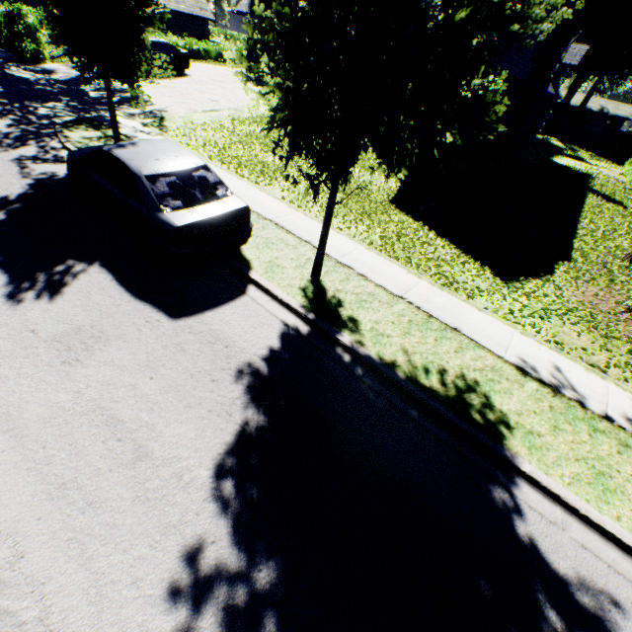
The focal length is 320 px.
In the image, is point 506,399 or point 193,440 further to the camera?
point 506,399

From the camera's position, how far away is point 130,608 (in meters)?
2.64

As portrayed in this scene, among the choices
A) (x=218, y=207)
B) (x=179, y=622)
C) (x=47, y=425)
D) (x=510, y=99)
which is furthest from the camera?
(x=510, y=99)

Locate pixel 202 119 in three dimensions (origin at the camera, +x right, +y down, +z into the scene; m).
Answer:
(-5.07, -8.78, 14.16)

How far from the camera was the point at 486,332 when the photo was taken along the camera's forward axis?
6484 millimetres

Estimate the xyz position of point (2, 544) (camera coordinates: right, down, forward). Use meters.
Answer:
(-2.76, 2.01, 2.78)

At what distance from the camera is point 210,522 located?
3.20m

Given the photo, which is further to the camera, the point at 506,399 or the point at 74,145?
the point at 74,145

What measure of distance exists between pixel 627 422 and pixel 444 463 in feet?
12.2

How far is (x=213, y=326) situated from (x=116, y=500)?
2.68 metres

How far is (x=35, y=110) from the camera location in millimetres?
11344

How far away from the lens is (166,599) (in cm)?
272

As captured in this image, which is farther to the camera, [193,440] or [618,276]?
[618,276]

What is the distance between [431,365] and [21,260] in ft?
24.1

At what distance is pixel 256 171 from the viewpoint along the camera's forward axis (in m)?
11.0

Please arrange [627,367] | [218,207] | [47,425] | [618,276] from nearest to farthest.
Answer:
[47,425]
[218,207]
[627,367]
[618,276]

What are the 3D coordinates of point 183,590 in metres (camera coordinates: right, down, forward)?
(-1.17, 2.42, 2.79)

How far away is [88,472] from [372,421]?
3.41m

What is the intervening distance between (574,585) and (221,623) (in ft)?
12.2

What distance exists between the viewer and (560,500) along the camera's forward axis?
13.4 ft

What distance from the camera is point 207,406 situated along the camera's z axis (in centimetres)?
415

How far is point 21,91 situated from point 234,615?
18.9 meters

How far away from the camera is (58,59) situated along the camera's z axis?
1897 centimetres
